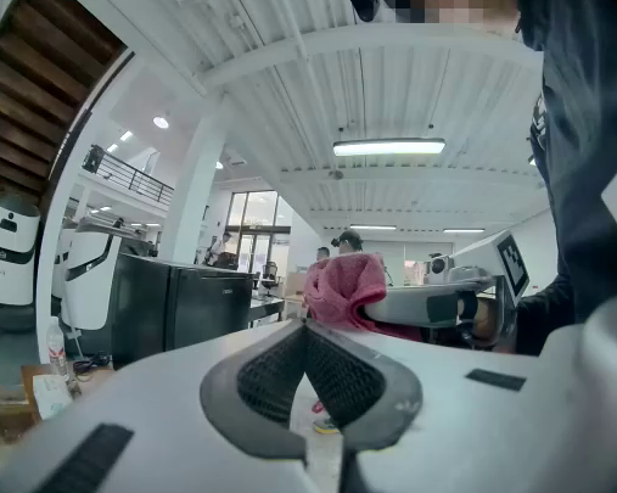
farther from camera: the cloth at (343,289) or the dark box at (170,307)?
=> The dark box.
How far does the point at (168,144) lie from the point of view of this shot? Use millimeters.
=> About 5229 mm.
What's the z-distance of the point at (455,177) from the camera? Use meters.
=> About 2.263 m.
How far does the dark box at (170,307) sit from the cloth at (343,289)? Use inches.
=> About 20.2 in.
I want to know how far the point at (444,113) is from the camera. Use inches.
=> About 54.8 in.
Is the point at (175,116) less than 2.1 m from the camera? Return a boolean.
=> False
